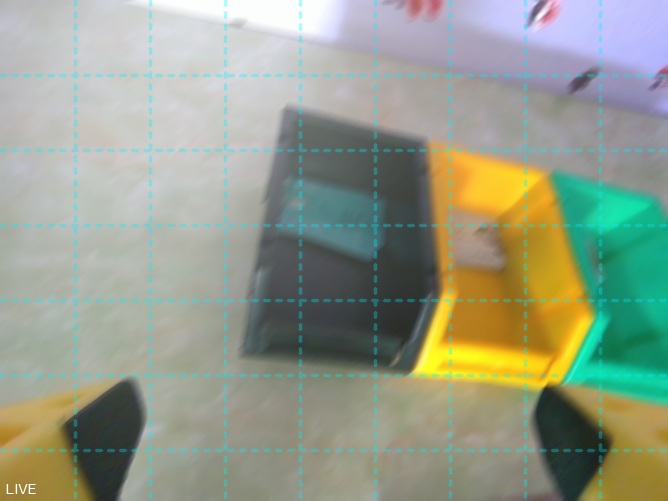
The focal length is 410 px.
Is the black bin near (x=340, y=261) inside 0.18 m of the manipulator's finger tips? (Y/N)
N.
